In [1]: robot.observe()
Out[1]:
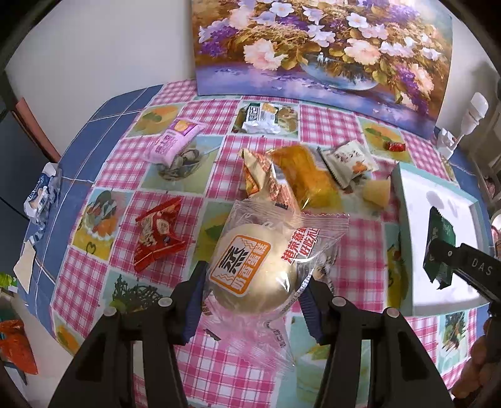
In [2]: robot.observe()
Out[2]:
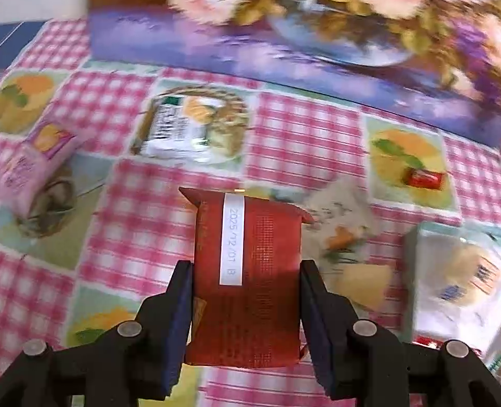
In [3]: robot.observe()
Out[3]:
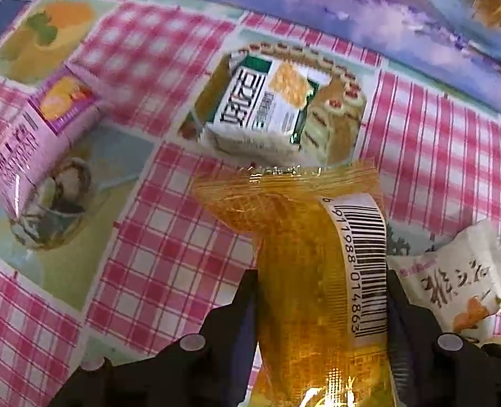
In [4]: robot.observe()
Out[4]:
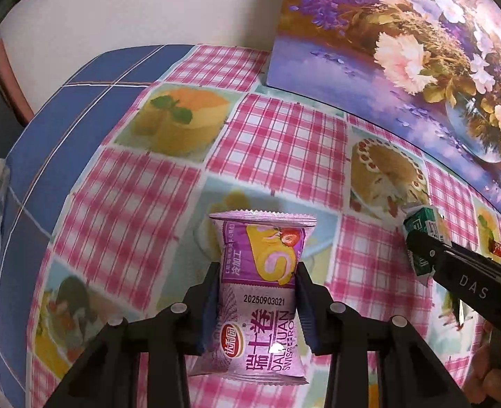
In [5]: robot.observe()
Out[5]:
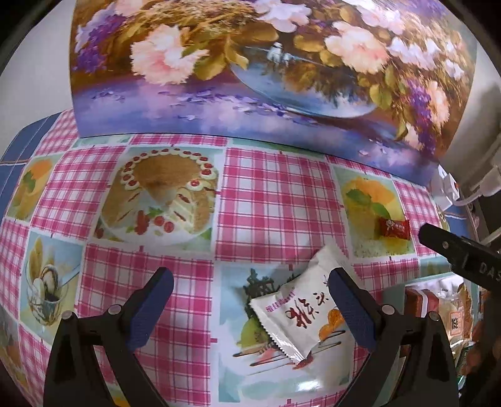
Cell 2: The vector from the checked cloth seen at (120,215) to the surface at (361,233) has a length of 21.5 centimetres.
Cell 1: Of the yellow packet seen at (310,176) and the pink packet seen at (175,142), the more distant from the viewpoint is the pink packet.
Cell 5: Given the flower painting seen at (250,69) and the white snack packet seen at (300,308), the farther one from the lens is the flower painting.
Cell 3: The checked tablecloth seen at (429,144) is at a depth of 22.1 centimetres.
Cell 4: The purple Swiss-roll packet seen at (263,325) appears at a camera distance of 8.5 centimetres.
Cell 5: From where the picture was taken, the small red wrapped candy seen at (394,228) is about 17.0 centimetres away.
